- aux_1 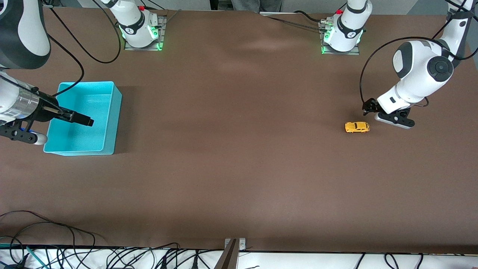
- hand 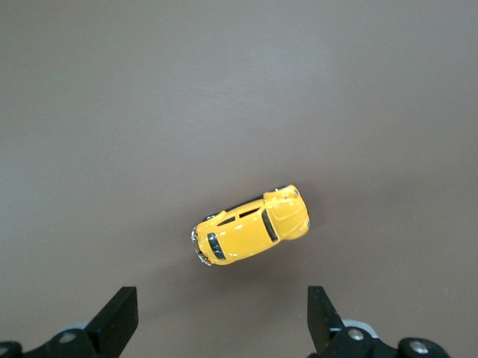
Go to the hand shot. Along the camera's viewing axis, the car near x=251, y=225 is 24.6 cm out.
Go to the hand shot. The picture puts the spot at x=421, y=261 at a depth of 28.2 cm.
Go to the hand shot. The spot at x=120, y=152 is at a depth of 27.1 cm.
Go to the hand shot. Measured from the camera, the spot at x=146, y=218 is 27.9 cm away.
